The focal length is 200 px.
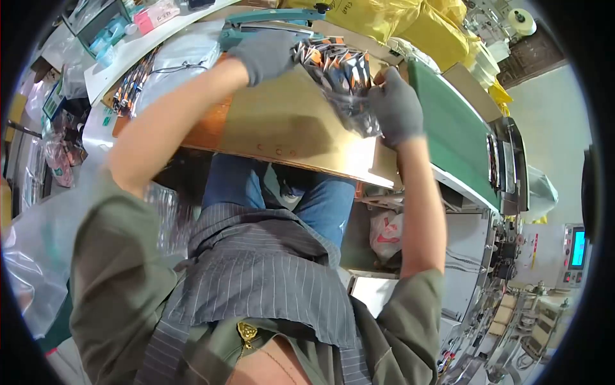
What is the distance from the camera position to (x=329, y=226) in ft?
1.662

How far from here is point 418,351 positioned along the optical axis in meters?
0.134

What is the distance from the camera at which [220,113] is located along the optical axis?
1.469 ft

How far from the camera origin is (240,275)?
0.190m

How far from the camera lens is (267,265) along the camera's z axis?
0.212 m

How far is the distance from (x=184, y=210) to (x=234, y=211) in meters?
0.422

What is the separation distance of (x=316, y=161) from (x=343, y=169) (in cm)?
8.0

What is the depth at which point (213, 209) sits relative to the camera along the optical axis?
1.474 ft

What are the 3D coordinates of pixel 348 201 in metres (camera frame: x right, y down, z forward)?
(0.141, 0.019, 0.537)

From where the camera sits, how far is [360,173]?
1.668ft

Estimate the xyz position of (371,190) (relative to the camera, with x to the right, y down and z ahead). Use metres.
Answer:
(0.375, -0.019, 0.950)

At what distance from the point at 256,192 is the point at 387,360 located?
47.1 cm

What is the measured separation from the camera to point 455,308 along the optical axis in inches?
34.57

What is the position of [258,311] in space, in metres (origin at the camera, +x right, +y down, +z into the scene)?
(-0.034, 0.100, 0.144)

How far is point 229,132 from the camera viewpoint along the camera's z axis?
0.453 m
